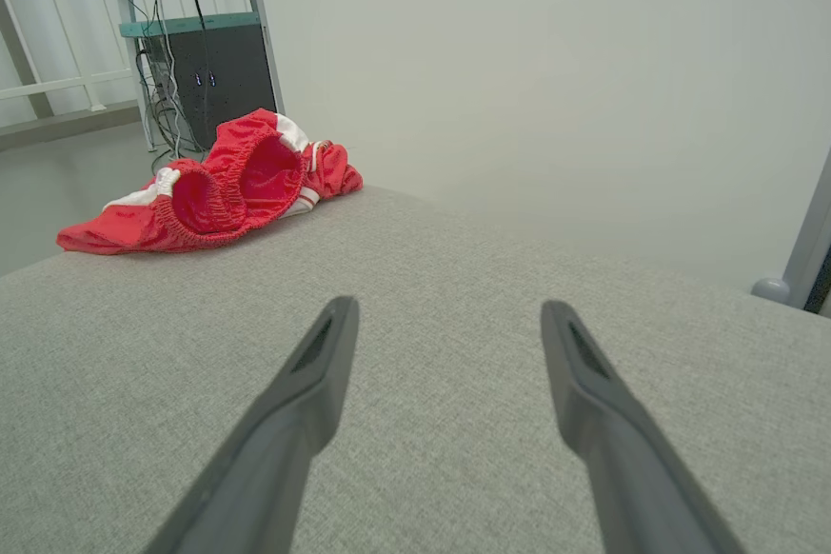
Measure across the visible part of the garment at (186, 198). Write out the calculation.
Physical size ≈ 27.2 cm
Opposite edges: (63, 248), (327, 142)
Size in pixels = √((327 - 63)² + (248 - 142)²) = 284 px
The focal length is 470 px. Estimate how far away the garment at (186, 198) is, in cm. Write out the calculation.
Depth = focal length · physical size / size in pixels = 470 · 27.2 / 284 = 45.0 cm
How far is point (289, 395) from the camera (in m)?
0.078
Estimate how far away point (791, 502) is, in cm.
17.8
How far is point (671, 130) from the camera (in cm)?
55.8
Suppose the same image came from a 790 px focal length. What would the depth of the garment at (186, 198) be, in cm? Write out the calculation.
Depth = focal length · physical size / size in pixels = 790 · 27.2 / 284 = 75.7 cm
